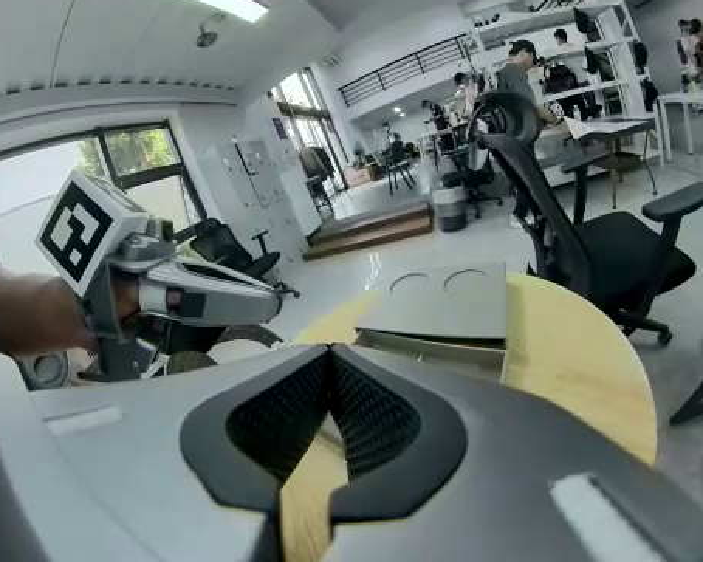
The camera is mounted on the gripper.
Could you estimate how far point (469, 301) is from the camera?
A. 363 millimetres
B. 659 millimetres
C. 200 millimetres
A
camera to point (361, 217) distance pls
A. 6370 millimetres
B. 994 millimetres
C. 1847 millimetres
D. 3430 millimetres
D
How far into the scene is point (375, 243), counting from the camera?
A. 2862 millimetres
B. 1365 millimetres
A
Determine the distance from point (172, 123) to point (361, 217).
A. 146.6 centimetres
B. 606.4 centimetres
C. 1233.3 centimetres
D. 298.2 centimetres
D
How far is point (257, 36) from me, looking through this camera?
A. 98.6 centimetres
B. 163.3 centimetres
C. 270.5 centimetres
B
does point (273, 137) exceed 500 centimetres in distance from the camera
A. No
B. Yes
A
